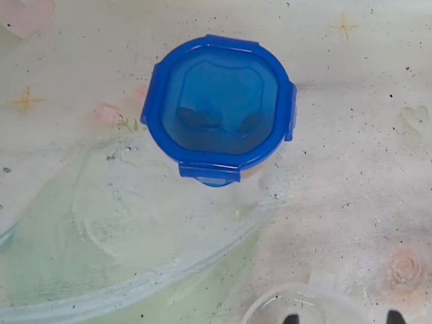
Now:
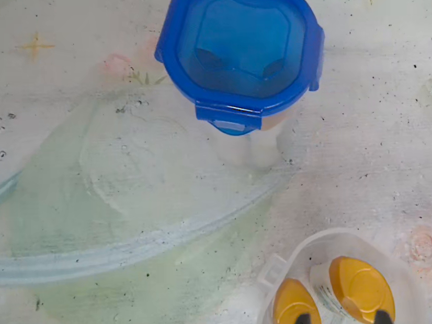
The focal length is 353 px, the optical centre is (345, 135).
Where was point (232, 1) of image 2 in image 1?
[210, 64]
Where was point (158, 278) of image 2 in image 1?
[152, 318]
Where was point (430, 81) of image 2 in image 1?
[406, 110]
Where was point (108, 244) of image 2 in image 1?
[102, 288]
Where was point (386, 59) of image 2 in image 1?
[363, 91]
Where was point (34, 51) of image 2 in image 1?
[26, 105]
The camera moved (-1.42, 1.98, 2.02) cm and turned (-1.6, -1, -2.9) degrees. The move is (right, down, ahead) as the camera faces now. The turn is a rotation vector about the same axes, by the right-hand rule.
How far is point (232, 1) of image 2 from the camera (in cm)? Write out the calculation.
In image 1: (210, 64)
Lens distortion: small, but non-square pixels can throw off triangulation
Estimated depth ≈ 20.0 cm
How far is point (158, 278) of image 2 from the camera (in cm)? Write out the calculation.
In image 1: (152, 318)
Lens distortion: small, but non-square pixels can throw off triangulation
Estimated depth ≈ 27.2 cm
